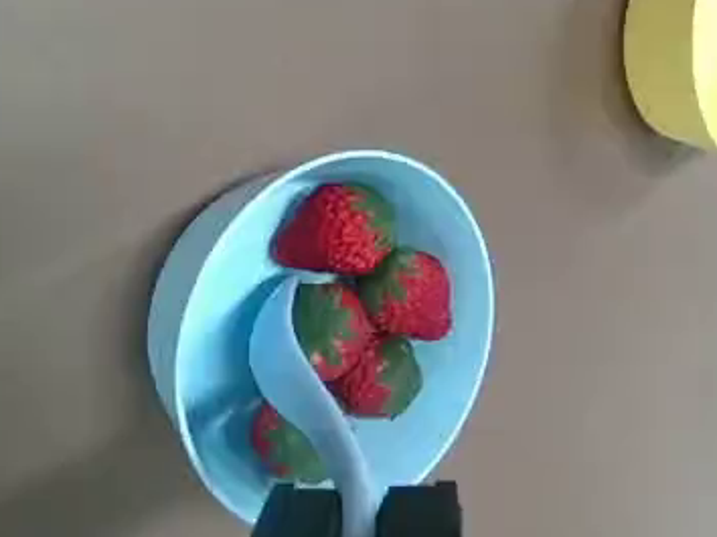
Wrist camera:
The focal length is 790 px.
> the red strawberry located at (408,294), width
0.030 m
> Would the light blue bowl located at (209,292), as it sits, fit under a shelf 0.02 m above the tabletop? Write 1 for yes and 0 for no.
0
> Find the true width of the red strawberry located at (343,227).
0.035 m
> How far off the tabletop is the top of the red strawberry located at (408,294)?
0.045 m
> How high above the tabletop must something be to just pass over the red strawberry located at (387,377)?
0.038 m
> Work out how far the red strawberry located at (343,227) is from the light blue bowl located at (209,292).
0.047 m
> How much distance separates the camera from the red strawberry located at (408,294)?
0.258 m
